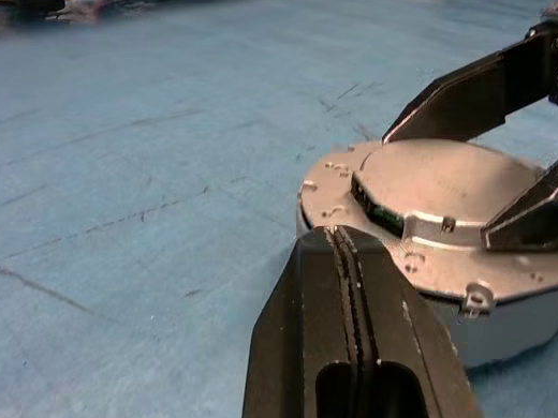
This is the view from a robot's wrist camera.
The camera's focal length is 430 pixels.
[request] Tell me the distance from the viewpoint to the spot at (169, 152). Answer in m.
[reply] 0.235
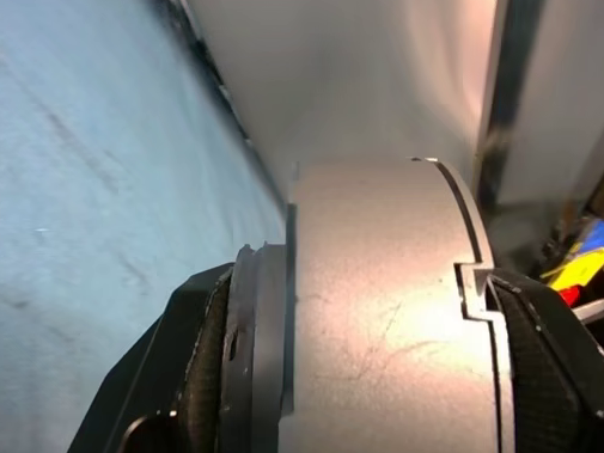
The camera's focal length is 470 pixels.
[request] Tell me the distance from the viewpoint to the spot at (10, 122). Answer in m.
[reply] 0.169
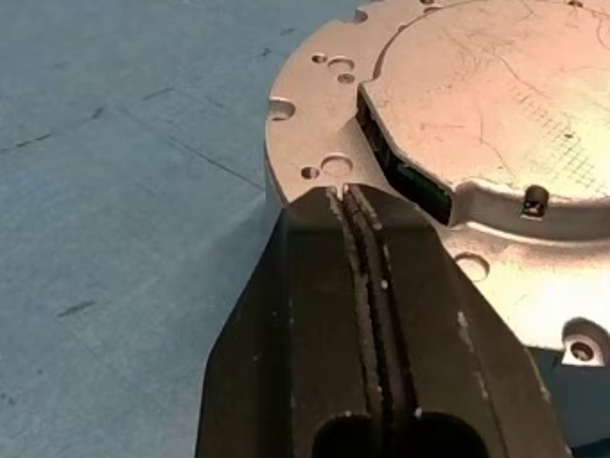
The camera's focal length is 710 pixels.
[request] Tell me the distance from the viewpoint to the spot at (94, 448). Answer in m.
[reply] 0.119
